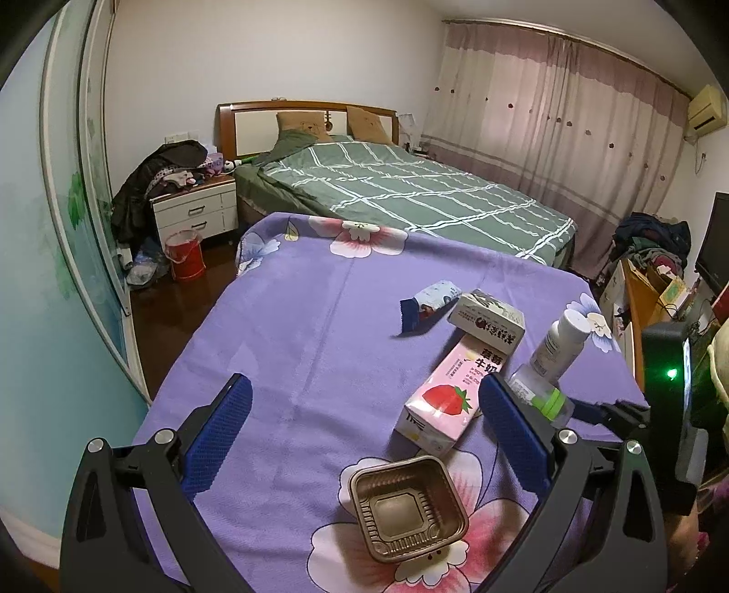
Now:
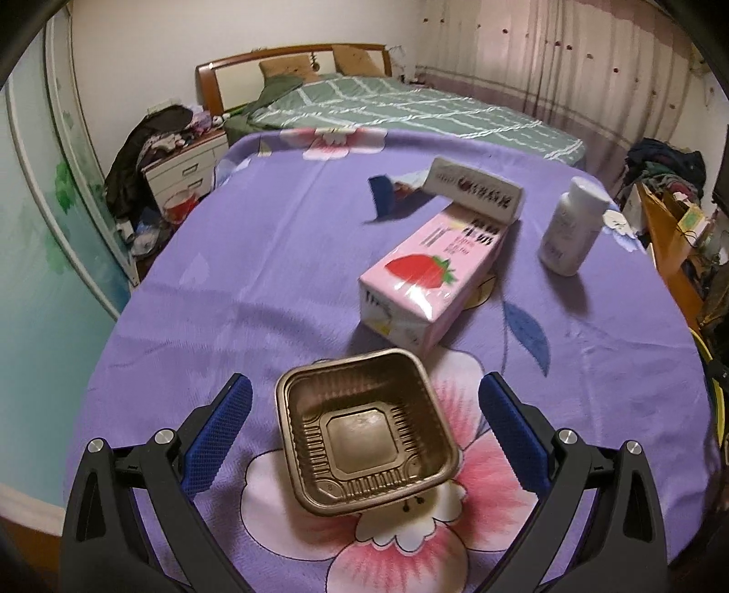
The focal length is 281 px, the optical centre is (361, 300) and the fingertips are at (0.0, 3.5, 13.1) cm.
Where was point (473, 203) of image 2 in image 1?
[485, 338]
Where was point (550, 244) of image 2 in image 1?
[538, 362]
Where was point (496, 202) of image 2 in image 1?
[503, 339]
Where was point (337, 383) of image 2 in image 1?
[384, 478]
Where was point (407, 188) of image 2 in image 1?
[430, 310]
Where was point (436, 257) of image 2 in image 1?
[457, 387]
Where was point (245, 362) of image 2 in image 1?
[304, 456]
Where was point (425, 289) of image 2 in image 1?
[450, 415]
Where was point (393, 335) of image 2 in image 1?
[421, 441]
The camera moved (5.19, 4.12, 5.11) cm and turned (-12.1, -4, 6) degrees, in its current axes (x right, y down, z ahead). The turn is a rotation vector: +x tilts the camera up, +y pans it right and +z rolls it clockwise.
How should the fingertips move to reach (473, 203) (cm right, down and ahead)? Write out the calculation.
Match in image 1: (485, 338)
Lens distortion: too large to triangulate
Depth ≈ 18.2 cm
Right of the camera ≈ 8.1 cm
Down from the camera ≈ -7.0 cm
From the fingertips = (right, down, depth) - fingertips = (8.1, -7.0, 18.2) - (0.0, 3.5, 13.1) = (8.1, -10.5, 5.1) cm
Would the fingertips close on that exact spot? no
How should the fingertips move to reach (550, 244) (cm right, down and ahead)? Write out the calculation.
Match in image 1: (538, 362)
Lens distortion: too large to triangulate
Depth ≈ 20.1 cm
Right of the camera ≈ 16.5 cm
Down from the camera ≈ -4.9 cm
From the fingertips = (right, down, depth) - fingertips = (16.5, -4.9, 20.1) - (0.0, 3.5, 13.1) = (16.5, -8.4, 7.0) cm
Would the fingertips close on that exact spot? no
